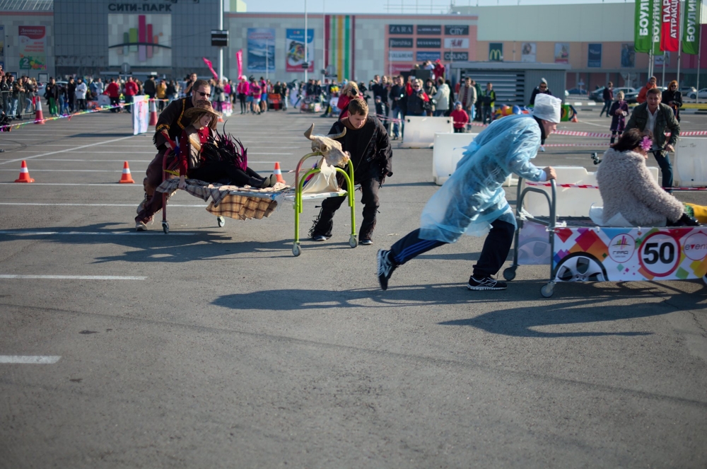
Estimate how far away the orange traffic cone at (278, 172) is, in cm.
1206.2
